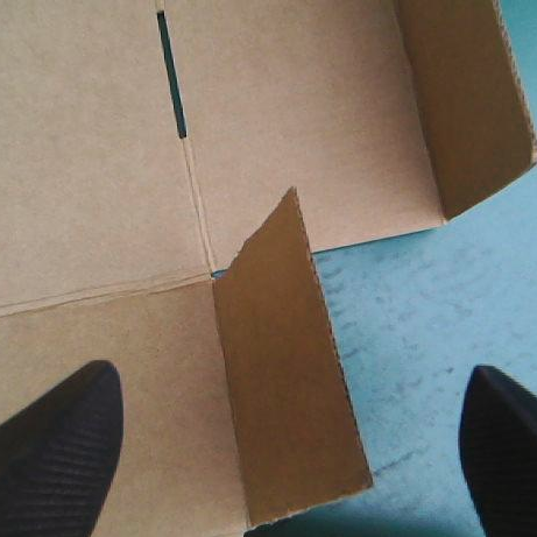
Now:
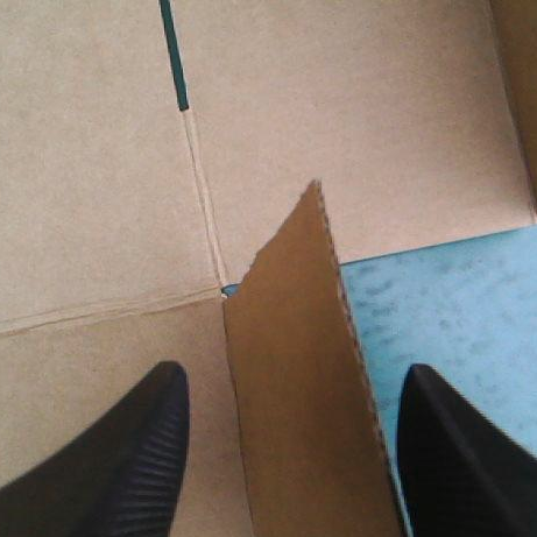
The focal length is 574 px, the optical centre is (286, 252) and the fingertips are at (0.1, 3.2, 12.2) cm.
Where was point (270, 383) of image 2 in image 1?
[254, 343]
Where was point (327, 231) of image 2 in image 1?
[303, 228]
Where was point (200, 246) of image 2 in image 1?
[195, 241]
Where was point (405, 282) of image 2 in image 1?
[351, 268]
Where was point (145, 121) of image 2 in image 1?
[152, 146]
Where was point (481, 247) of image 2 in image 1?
[405, 242]
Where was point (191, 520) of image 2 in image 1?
[190, 445]
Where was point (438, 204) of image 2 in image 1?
[374, 210]
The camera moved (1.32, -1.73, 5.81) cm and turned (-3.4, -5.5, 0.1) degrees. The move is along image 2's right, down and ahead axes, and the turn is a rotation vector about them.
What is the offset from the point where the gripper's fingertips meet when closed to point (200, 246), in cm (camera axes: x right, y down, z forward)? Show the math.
Match in image 1: (195, 241)
Lens distortion: small
Without the rotation = (195, 241) rotated by (3.4, 5.5, -0.1) degrees = (251, 207)
Disparity in x = 251 - 200 = 51 px
Pixels from centre = 251 - 286 = -35 px
Depth = (focal length * move right - pixels from centre * move ahead) / disparity = (574 * 1.32 - (-35) * 5.81) / 51 = (757.68 - (-203.35)) / 51 = 961.03 / 51 = 18.8 cm
Right of the camera = (x - centre x) * depth / focal length = (200 - 286) * 18.8 / 574 = -2.8 cm
Down from the camera = (y - centre y) * depth / focal length = (246 - 252) * 18.8 / 574 = -0.2 cm
From the fingertips = (right, down, depth) - fingertips = (-2.8, -0.2, 18.8) - (0.1, 3.2, 12.2) = (-2.9, -3.4, 6.6) cm
Between the fingers? no
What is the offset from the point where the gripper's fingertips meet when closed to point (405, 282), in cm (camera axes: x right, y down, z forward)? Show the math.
Match in image 1: (351, 268)
Lens distortion: small
Without the rotation = (351, 268) rotated by (3.4, 5.5, -0.1) degrees = (408, 234)
Disparity in y = 234 - 282 = -48 px
Pixels from centre = 234 - 252 = -18 px
Depth = (focal length * move down - pixels from centre * move ahead) / disparity = (574 * (-1.73) - (-18) * 5.81) / (-48) = (-993.02 - (-104.58)) / (-48) = -888.44 / (-48) = 18.5 cm
Right of the camera = (x - centre x) * depth / focal length = (405 - 286) * 18.5 / 574 = 3.8 cm
Down from the camera = (y - centre y) * depth / focal length = (282 - 252) * 18.5 / 574 = 1.0 cm
From the fingertips = (right, down, depth) - fingertips = (3.8, 1.0, 18.5) - (0.1, 3.2, 12.2) = (3.7, -2.2, 6.3) cm
Between the fingers? no
